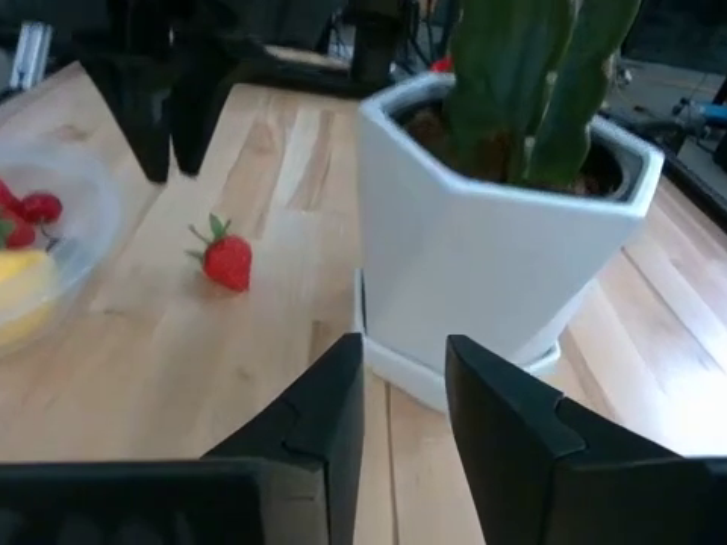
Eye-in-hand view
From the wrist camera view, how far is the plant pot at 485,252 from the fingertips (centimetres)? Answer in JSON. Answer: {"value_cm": 9.8}
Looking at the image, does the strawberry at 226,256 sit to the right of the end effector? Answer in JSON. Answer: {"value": false}
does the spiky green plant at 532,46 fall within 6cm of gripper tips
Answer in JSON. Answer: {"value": false}
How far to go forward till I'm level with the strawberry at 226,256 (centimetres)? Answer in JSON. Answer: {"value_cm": 19.3}
